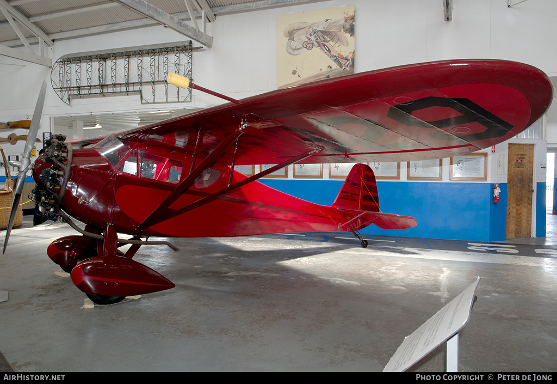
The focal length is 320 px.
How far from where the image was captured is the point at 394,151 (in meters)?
3.80

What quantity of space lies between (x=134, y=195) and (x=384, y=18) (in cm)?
737

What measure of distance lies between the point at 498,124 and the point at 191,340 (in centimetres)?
299

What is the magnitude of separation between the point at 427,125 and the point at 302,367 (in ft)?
6.92

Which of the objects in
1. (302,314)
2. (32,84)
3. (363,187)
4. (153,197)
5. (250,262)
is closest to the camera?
(302,314)

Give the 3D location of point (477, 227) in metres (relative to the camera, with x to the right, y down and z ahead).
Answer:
(4.73, 0.85, 7.52)

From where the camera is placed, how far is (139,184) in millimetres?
3777

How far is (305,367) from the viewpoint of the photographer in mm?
2281

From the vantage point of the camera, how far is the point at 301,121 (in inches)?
113

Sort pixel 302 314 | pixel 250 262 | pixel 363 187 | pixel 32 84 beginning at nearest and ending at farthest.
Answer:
pixel 302 314 < pixel 250 262 < pixel 363 187 < pixel 32 84

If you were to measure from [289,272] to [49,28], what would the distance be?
12450 millimetres

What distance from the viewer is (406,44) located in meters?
7.67

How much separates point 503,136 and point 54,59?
13945mm

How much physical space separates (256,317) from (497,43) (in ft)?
26.0

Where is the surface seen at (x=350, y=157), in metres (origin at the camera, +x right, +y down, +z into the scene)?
(1.01, -0.49, 4.49)

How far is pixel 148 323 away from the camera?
9.87ft

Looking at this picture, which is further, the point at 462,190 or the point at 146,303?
the point at 462,190

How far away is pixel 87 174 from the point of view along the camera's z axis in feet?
11.3

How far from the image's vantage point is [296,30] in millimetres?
8406

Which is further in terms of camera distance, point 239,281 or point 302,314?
point 239,281

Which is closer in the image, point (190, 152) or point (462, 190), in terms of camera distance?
point (190, 152)

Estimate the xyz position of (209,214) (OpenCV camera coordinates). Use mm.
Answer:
(-970, 322, 4461)

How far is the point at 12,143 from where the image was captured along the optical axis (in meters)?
11.3
